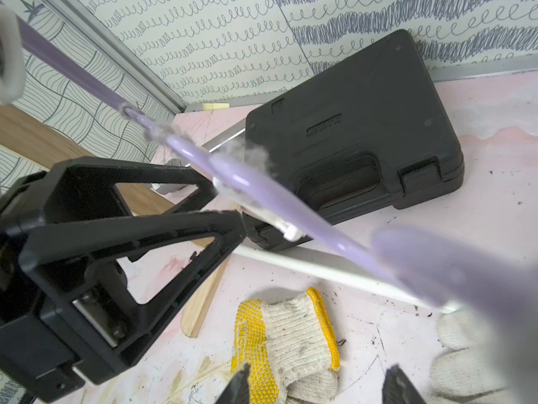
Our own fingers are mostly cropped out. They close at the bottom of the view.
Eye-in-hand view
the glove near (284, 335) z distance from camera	291mm.
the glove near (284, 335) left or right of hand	Left.
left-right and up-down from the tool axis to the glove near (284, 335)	31mm left / 138mm down.
